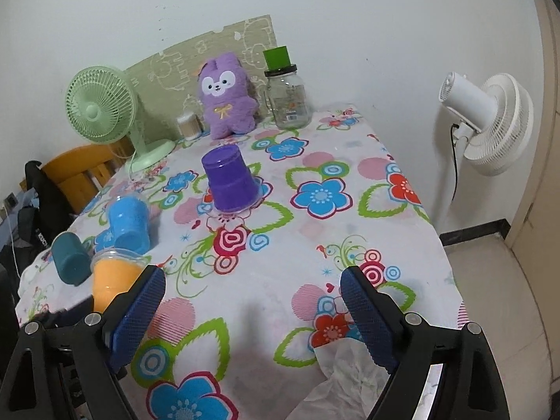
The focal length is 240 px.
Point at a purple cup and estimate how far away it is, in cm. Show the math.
Pixel: (233, 186)
Endpoints: (221, 146), (241, 210)
Span in pixels = √((241 - 221)² + (210 - 146)²) = 67 px
True span ≈ 9.2 cm
Distance = focal length · true span / span in pixels = 240 · 9.2 / 67 = 33.0 cm
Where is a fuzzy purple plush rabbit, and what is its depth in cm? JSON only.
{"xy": [222, 80], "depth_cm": 53.9}
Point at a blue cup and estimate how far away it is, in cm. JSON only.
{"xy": [128, 212], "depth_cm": 31.3}
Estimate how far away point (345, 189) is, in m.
0.306
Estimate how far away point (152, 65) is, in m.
0.592
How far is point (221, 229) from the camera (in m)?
0.311
